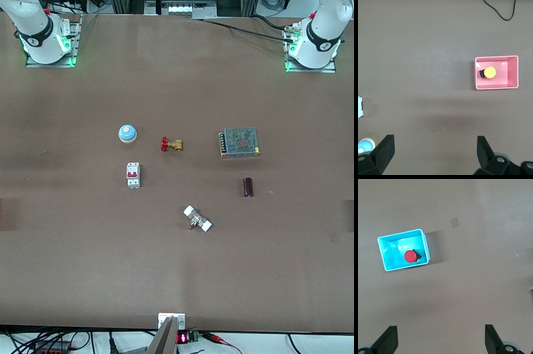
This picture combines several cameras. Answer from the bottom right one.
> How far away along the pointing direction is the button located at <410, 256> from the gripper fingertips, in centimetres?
29.9cm
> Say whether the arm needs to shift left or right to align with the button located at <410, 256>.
Left
